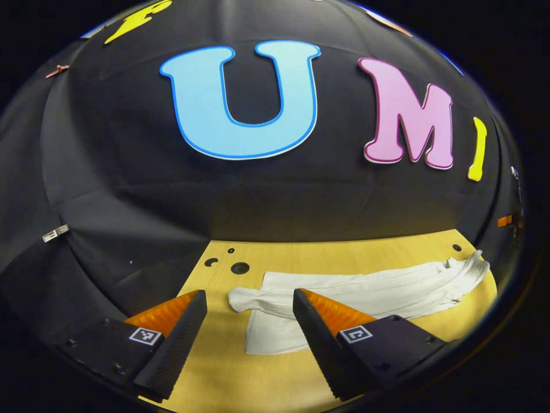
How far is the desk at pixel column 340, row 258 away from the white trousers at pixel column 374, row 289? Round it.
Looks like 17 centimeters.
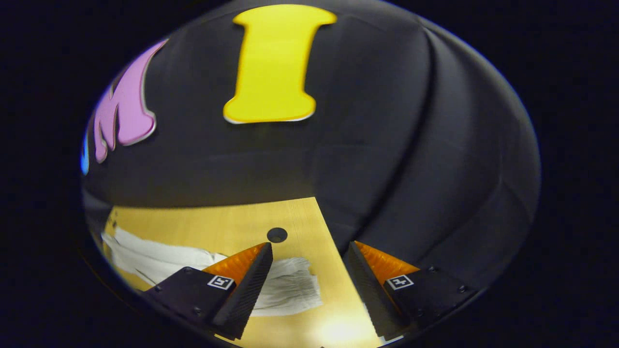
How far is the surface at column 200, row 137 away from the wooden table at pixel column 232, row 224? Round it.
Looks like 29 centimeters.
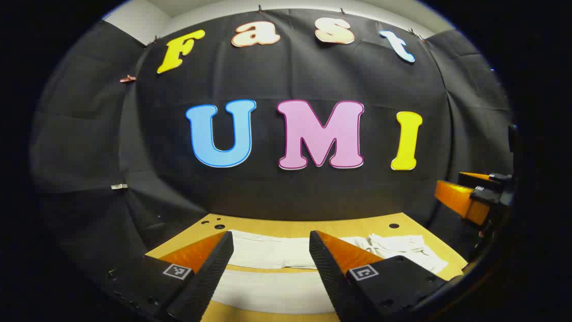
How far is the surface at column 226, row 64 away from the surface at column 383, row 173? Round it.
Looks like 92 centimeters.
